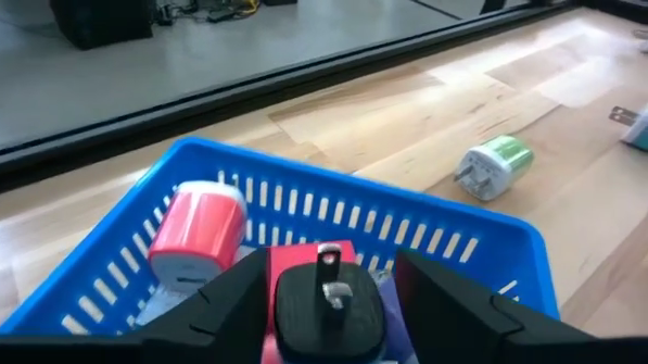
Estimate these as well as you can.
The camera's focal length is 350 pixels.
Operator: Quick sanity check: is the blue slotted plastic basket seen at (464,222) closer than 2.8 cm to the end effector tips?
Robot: no
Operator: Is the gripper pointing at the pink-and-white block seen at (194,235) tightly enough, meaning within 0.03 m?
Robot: no
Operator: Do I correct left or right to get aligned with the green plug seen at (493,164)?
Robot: right
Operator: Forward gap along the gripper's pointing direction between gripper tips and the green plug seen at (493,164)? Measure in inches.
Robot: 4 in
